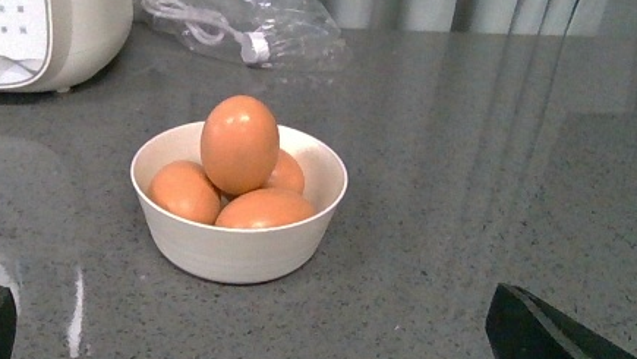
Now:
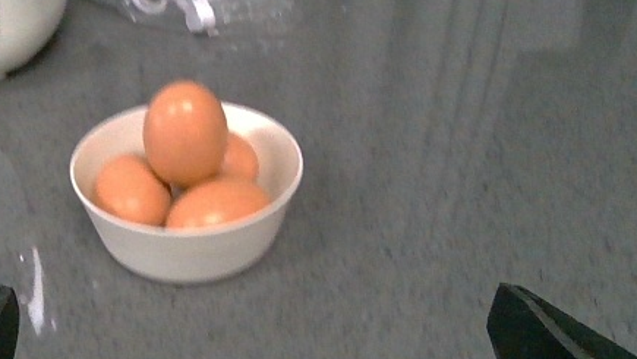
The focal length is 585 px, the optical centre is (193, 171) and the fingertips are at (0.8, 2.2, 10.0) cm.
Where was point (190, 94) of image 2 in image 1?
[248, 107]
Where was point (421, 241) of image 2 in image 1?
[457, 266]
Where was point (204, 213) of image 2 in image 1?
[252, 217]
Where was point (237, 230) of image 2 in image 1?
[282, 235]
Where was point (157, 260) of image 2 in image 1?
[204, 257]
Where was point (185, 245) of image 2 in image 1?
[232, 243]
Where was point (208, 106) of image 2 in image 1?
[264, 118]
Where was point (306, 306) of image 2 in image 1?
[342, 314]
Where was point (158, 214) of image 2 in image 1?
[209, 216]
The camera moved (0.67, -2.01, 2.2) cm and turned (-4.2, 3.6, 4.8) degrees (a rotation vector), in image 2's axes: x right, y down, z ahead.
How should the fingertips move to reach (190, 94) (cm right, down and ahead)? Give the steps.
Same point in image 1: (248, 107)
Lens distortion: small
With the camera's turn undone = (248, 107) rotated by (4.2, -3.6, -4.8) degrees = (204, 61)
Shift in y = 61 - 94 = -33 px
Pixels from centre = 61 - 171 = -110 px
Depth = (focal length * move down - pixels from centre * move ahead) / shift = (585 * (-2.01) - (-110) * 2.2) / (-33) = (-1175.85 - (-242)) / (-33) = -933.85 / (-33) = 28.3 cm
Right of the camera = (x - centre x) * depth / focal length = (190 - 193) * 28.3 / 585 = -0.1 cm
Down from the camera = (y - centre y) * depth / focal length = (94 - 171) * 28.3 / 585 = -3.7 cm
From the fingertips = (right, down, depth) - fingertips = (-0.1, -3.7, 28.3) - (0.8, 2.2, 10.0) = (-0.9, -5.9, 18.3) cm
Between the fingers? no
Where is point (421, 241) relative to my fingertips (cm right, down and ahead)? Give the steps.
Same point in image 1: (457, 266)
Lens distortion: small
With the camera's turn undone = (457, 266) rotated by (4.2, -3.6, -4.8) degrees = (417, 201)
Shift in y = 201 - 241 = -40 px
Pixels from centre = 201 - 171 = 30 px
Depth = (focal length * move down - pixels from centre * move ahead) / shift = (585 * (-2.01) - 30 * 2.2) / (-40) = (-1175.85 - 66) / (-40) = -1241.85 / (-40) = 31.0 cm
Right of the camera = (x - centre x) * depth / focal length = (421 - 193) * 31.0 / 585 = 12.1 cm
Down from the camera = (y - centre y) * depth / focal length = (241 - 171) * 31.0 / 585 = 3.7 cm
From the fingertips = (right, down, depth) - fingertips = (12.1, 3.7, 31.0) - (0.8, 2.2, 10.0) = (11.3, 1.5, 21.0) cm
Between the fingers? no
